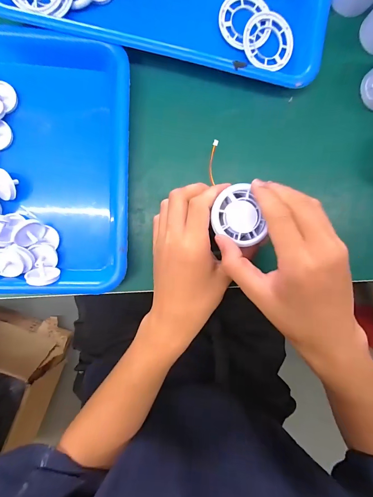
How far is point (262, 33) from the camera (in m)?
0.297
